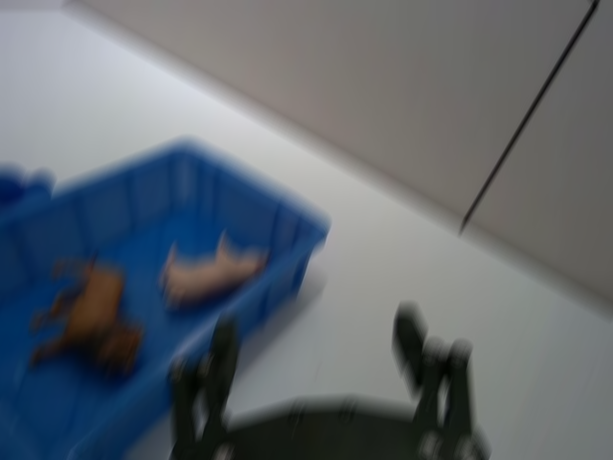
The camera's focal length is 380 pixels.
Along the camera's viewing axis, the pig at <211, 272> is 311 millimetres out.
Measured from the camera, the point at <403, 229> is 450 millimetres away.
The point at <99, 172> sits 435 millimetres from the camera.
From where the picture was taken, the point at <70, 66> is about 601 millimetres away.
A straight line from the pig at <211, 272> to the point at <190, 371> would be 170 millimetres long.
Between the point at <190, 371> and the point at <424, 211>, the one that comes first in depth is the point at <190, 371>.
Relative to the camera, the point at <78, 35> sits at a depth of 681 millimetres.
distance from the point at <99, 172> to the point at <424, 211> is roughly 399 millimetres
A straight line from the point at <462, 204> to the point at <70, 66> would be 632 millimetres long.
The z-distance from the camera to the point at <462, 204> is 473 millimetres.
